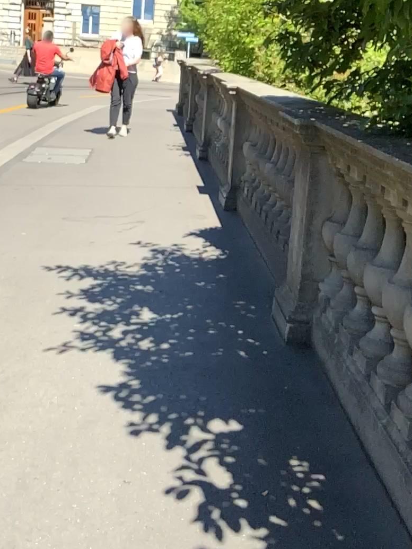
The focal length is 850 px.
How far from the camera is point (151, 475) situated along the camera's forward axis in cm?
278

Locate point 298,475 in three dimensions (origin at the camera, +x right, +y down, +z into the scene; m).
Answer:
(0.30, 0.64, 2.81)

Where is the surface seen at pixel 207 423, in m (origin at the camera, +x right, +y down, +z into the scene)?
(0.01, 0.54, 3.15)

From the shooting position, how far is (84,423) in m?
3.11

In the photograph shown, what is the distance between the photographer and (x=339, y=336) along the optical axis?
362cm

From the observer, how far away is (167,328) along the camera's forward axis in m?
4.15

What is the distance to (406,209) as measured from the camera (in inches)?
106

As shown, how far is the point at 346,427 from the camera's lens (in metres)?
3.16

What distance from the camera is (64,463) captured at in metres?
2.83

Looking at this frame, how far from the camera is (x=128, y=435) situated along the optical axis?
3036 millimetres

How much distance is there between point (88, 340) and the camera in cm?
393

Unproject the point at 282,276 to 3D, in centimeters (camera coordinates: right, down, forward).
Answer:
(44, 1, 489)
